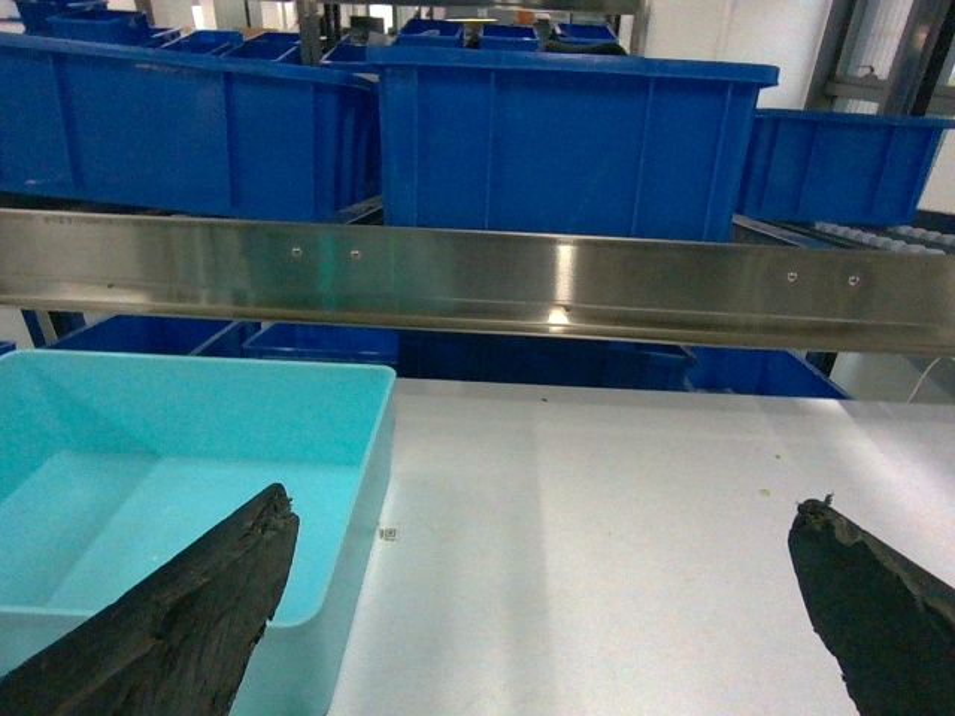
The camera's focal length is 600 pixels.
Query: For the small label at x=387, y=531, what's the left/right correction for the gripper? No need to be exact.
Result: 91mm left
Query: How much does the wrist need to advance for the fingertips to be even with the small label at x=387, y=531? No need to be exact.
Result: 259mm
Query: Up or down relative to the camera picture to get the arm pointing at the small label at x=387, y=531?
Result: Down
